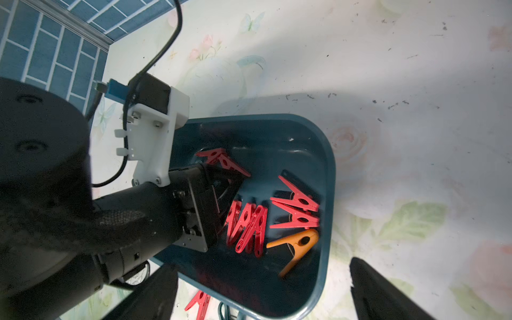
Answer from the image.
Imagine someone sliding the red clothespin at [200, 299] over to the red peg at [303, 220]. Right or left, in the image?
Answer:
right
Hey, if someone wanted to slide the orange clothespin at [296, 239] so it lines up with the gripper, would they push it right or left in the photo?
Answer:
left
For moving the red clothespin at [200, 299] to the orange clothespin at [296, 239], state the direction in the image: up or down.
Answer:
up
From the red peg at [303, 220], is the red clothespin at [200, 299] down or up in the frame?
Answer:
down
Moving the gripper 4.6 centimeters ahead, are its fingertips left short of the red peg at [303, 220]? Yes or no?
Answer:
yes
